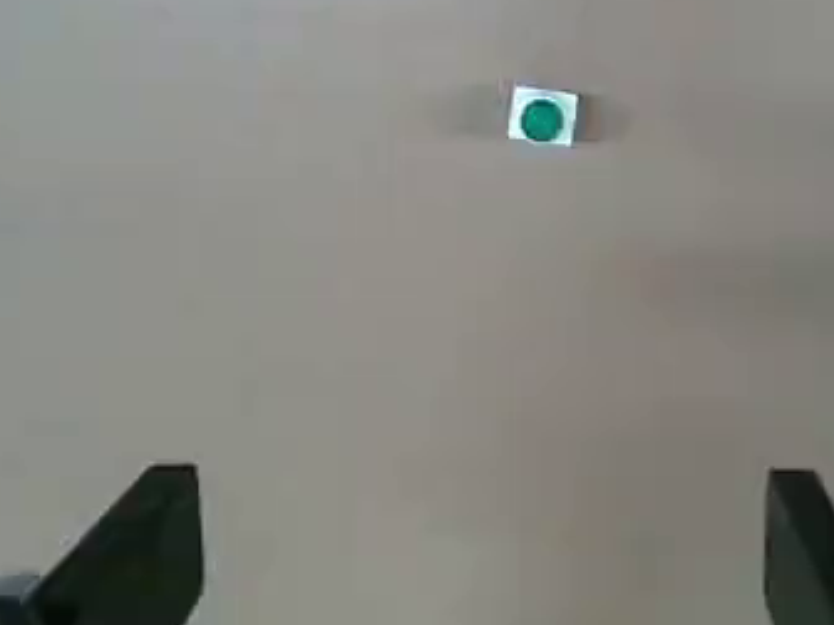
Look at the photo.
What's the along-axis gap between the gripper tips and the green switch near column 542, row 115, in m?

0.388 m

